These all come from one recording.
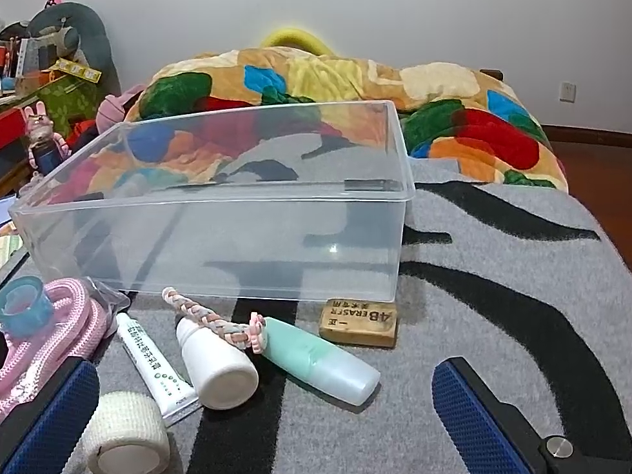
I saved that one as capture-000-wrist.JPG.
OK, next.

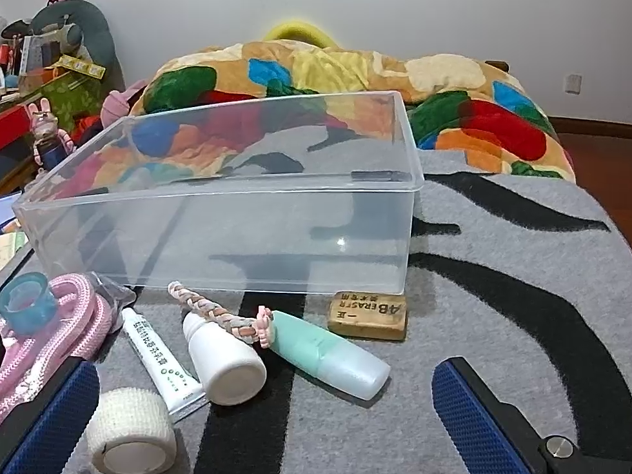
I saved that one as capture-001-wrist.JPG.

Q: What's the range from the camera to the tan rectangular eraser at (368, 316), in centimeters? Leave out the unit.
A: 19.4
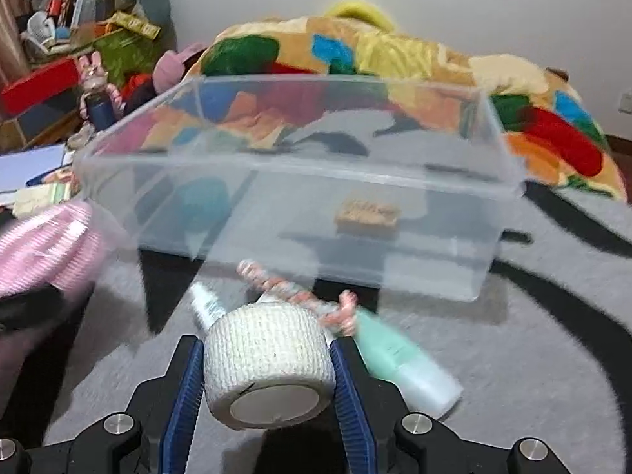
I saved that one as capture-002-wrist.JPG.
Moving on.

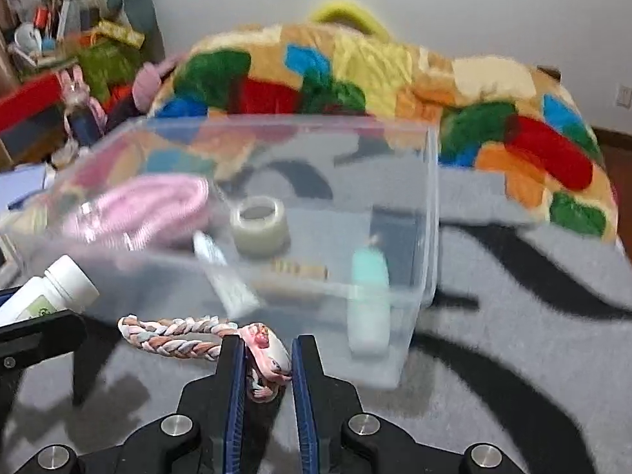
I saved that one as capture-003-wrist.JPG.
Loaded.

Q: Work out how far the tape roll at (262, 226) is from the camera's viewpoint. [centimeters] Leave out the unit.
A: 26.2
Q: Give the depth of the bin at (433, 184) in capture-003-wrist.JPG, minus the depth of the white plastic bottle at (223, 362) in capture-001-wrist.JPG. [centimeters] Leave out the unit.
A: 2.8
